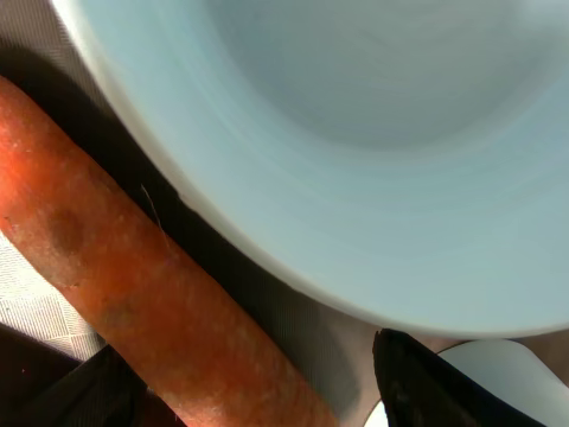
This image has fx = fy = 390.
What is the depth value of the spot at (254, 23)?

7.3 centimeters

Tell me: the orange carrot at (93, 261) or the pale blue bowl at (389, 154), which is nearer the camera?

the orange carrot

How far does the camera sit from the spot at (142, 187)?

8.0 centimeters

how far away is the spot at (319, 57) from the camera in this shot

7.9 centimeters

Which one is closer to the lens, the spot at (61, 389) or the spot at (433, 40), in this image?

the spot at (61, 389)

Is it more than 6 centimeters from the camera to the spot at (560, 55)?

yes

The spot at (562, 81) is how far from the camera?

9.3 centimeters

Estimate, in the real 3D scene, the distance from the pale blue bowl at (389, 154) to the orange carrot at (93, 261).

6.7 centimeters

